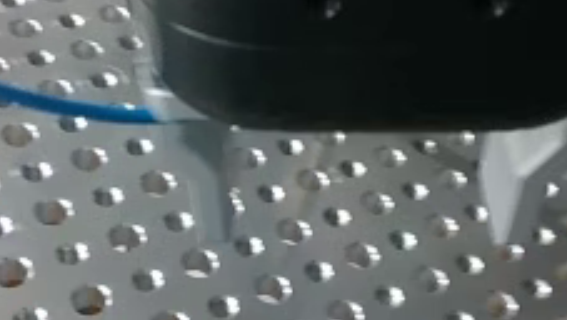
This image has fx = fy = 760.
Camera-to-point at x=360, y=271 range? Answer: 0.204 metres
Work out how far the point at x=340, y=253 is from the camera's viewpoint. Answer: 0.206 metres
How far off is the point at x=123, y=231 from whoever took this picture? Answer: 0.199 metres
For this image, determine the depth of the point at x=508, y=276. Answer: 0.212 metres
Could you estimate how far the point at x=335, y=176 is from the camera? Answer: 0.225 metres
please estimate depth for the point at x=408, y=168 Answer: 0.232 metres
